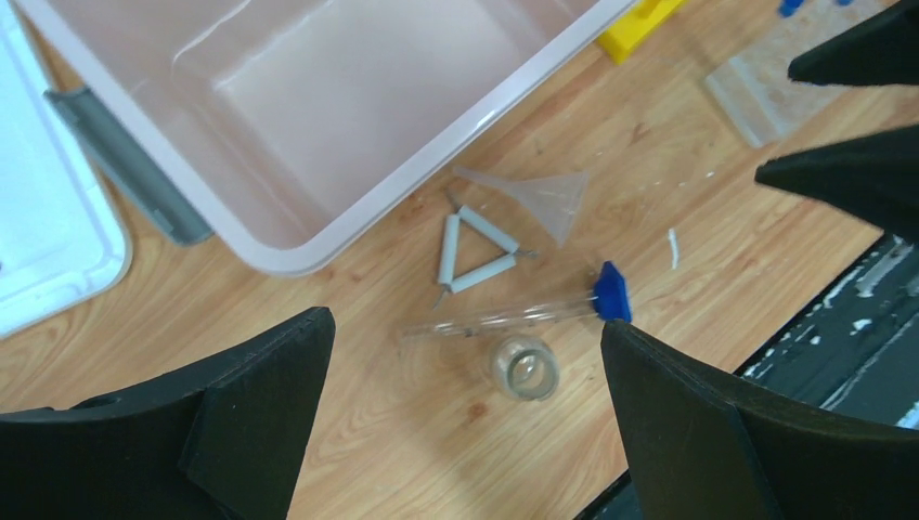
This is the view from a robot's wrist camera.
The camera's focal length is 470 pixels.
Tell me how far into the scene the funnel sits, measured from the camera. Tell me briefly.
About 38.2 cm.
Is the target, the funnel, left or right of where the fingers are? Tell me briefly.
Right!
